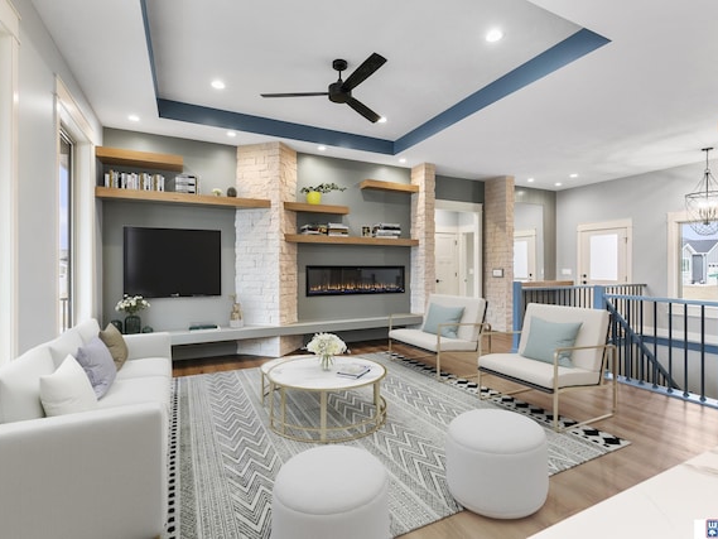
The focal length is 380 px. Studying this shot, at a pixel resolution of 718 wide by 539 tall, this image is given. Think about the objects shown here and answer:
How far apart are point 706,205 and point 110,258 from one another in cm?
827

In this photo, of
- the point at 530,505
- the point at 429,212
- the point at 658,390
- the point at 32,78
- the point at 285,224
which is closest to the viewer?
the point at 530,505

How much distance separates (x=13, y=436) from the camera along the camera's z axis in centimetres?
140

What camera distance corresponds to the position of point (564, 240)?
312 inches

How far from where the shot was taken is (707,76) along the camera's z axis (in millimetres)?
3226

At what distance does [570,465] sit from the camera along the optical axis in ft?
7.48

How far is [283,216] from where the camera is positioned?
5067 mm

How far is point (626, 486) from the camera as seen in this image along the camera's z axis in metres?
2.05

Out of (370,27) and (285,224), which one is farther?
(285,224)

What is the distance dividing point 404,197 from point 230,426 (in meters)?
4.58

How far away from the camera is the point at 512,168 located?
630 centimetres

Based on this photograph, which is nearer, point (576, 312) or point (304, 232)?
point (576, 312)

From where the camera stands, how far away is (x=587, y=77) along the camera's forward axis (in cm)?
327

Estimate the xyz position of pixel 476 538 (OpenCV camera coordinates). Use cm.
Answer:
(53, 121, 169)

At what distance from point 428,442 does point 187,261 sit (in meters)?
3.78

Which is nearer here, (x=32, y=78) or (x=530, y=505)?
(x=530, y=505)

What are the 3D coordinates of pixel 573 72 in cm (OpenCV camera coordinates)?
(184, -169, 319)

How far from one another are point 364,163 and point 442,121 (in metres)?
1.68

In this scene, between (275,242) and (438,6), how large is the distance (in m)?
3.26

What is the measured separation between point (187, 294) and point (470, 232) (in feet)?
21.0

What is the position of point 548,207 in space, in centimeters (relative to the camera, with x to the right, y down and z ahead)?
(410, -134, 805)

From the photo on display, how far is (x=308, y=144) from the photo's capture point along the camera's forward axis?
515 centimetres

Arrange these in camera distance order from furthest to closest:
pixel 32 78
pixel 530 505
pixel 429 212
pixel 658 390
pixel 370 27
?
pixel 429 212, pixel 658 390, pixel 370 27, pixel 32 78, pixel 530 505
